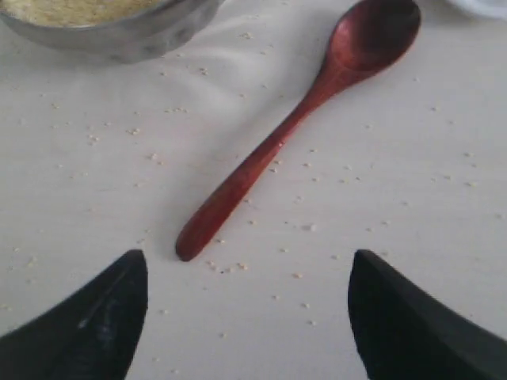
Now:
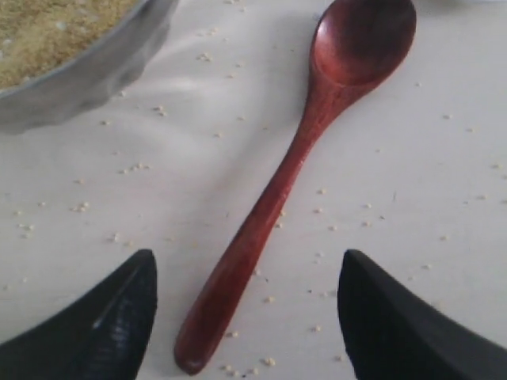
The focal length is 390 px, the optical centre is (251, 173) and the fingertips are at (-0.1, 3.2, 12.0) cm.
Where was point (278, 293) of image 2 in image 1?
[261, 219]
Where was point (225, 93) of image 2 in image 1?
[256, 65]
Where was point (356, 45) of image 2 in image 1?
[366, 39]
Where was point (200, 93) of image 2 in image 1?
[238, 62]
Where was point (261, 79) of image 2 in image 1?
[287, 58]
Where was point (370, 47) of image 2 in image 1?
[377, 42]
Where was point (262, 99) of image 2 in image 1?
[284, 73]
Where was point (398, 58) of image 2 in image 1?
[398, 53]
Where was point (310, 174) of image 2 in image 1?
[306, 135]
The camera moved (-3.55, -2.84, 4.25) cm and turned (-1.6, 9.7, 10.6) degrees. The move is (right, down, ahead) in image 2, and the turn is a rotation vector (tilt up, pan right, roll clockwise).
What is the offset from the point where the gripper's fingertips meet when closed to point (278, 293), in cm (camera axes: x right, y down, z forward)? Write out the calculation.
Match in image 1: (261, 219)
Lens distortion: small
Corrected for the turn = (261, 219) rotated by (1.6, -9.7, -10.6) degrees = (202, 212)
Disparity in y = 212 - 293 = -81 px
Pixels from centre = 212 - 173 = 39 px
Depth = (focal length * move down - pixels from centre * move ahead) / disparity = (390 * (-2.84) - 39 * 4.25) / (-81) = (-1107.6 - 165.75) / (-81) = -1273.35 / (-81) = 15.7 cm
Right of the camera = (x - centre x) * depth / focal length = (278 - 251) * 15.7 / 390 = 1.1 cm
Down from the camera = (y - centre y) * depth / focal length = (293 - 173) * 15.7 / 390 = 4.8 cm
Offset = (right, down, depth) - fingertips = (1.1, 4.8, 15.7) - (-0.1, 3.2, 12.0) = (1.2, 1.6, 3.7) cm
Would closing now pinch that exact spot? no
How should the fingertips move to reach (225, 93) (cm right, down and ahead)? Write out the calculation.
Match in image 1: (256, 65)
Lens distortion: small
Corrected for the turn = (256, 65) rotated by (1.6, -9.7, -10.6) degrees = (168, 58)
Disparity in x = 168 - 225 = -57 px
Pixels from centre = 168 - 251 = -83 px
Depth = (focal length * move right - pixels from centre * move ahead) / disparity = (390 * (-3.55) - (-83) * 4.25) / (-57) = (-1384.5 - (-352.75)) / (-57) = -1031.75 / (-57) = 18.1 cm
Right of the camera = (x - centre x) * depth / focal length = (225 - 251) * 18.1 / 390 = -1.2 cm
Down from the camera = (y - centre y) * depth / focal length = (93 - 173) * 18.1 / 390 = -3.7 cm
Offset = (right, down, depth) - fingertips = (-1.2, -3.7, 18.1) - (-0.1, 3.2, 12.0) = (-1.1, -6.9, 6.1) cm
Would closing now pinch that exact spot? no
